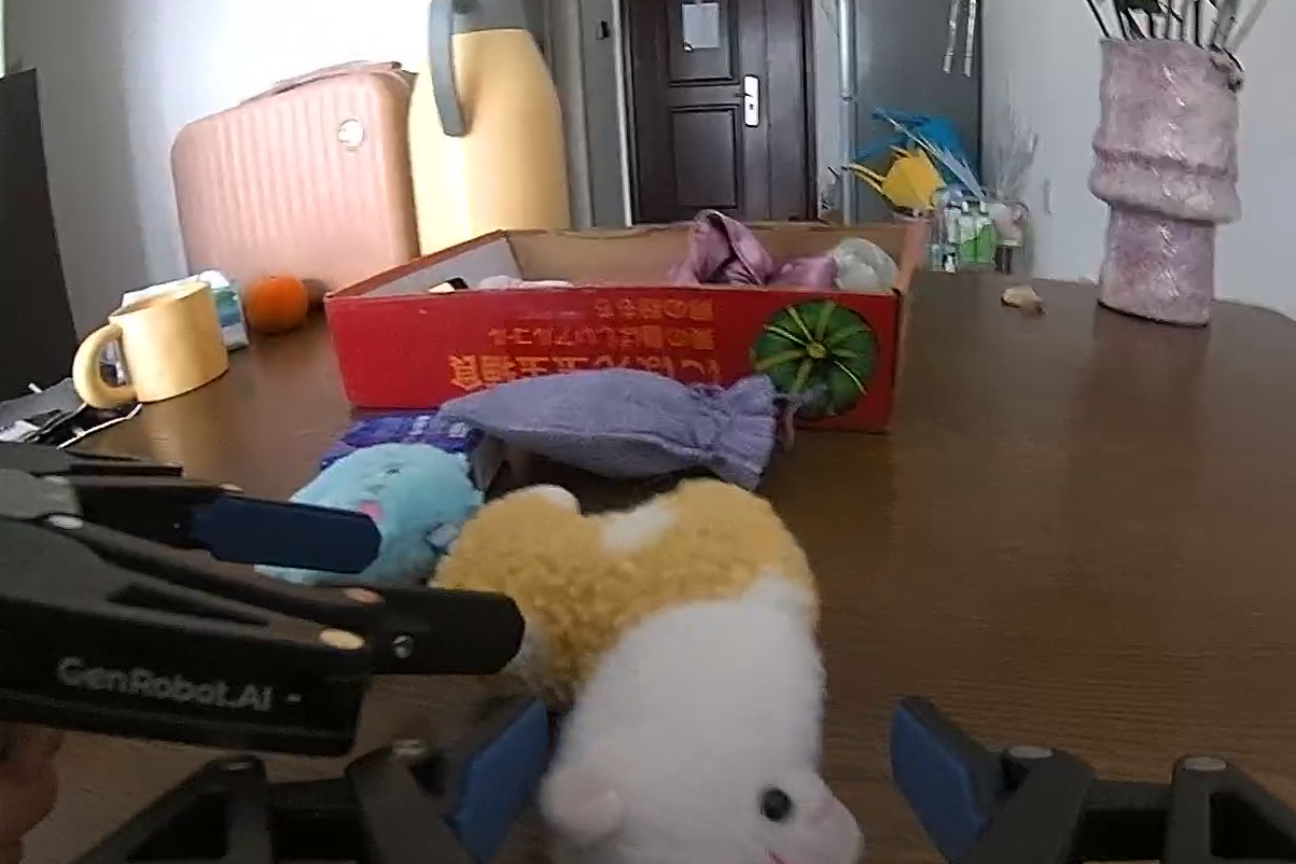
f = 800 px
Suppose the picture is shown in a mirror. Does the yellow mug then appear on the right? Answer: yes
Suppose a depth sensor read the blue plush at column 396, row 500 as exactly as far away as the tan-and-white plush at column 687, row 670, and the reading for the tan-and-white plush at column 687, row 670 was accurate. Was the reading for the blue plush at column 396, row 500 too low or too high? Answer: too low
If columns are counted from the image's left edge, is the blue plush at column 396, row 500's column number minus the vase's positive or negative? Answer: negative
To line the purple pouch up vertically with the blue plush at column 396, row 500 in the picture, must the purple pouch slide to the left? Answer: yes
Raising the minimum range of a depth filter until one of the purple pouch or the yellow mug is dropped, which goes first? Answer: the purple pouch
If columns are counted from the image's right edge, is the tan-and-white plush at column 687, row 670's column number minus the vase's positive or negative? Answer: positive
